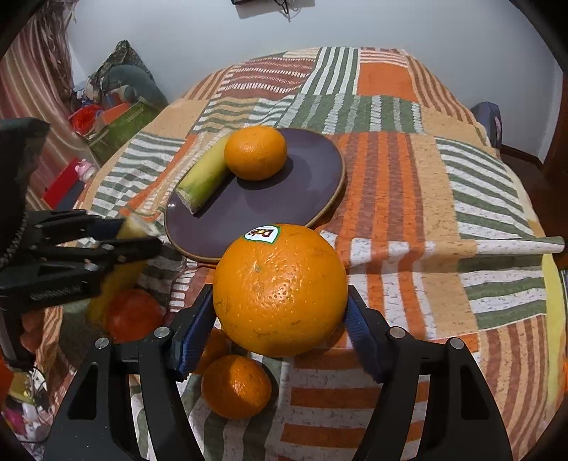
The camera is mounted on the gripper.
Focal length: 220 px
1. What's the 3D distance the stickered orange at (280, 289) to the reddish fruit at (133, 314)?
11.4 centimeters
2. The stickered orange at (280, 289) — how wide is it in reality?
6.2 centimeters
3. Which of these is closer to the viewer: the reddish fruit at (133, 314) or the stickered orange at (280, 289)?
the stickered orange
